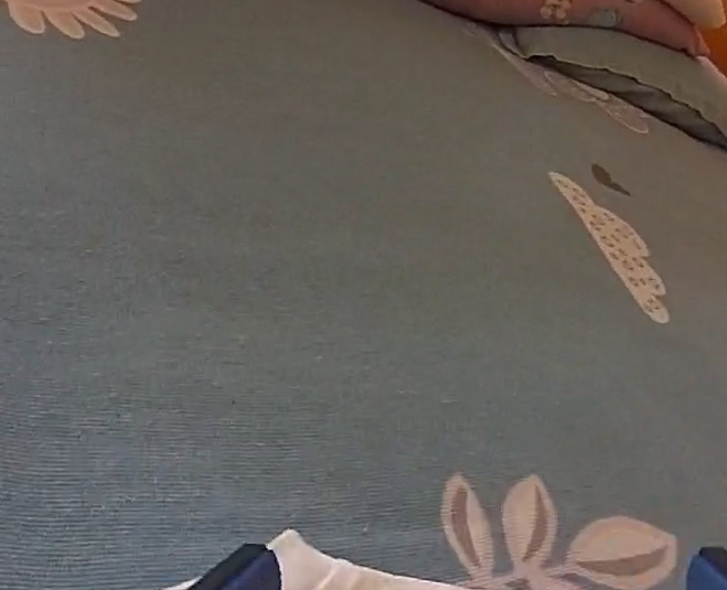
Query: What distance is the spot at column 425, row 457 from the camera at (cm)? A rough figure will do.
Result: 28
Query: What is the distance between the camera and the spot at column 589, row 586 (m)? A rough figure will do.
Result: 0.27
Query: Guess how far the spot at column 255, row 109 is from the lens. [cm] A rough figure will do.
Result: 41
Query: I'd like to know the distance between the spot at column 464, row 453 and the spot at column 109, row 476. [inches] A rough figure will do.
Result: 5
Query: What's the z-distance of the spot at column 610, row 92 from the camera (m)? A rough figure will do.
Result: 0.85
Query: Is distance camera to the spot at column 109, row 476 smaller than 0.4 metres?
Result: yep
